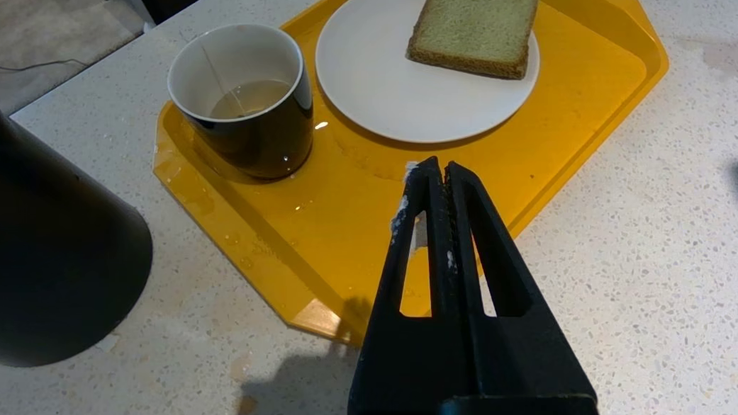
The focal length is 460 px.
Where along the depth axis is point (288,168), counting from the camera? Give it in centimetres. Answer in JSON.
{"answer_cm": 37}
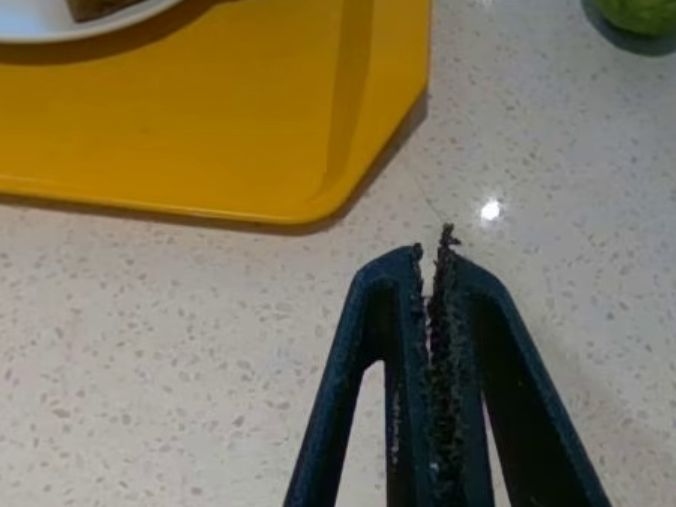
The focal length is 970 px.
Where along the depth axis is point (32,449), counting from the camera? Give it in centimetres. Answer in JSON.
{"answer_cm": 33}
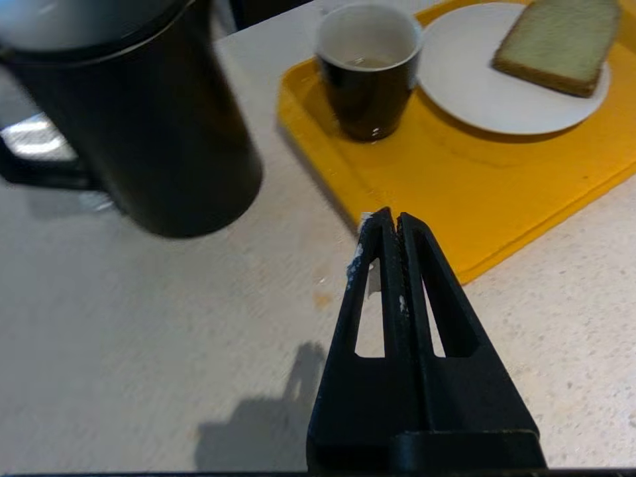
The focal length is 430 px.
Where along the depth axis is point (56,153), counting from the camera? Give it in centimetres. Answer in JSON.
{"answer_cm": 44}
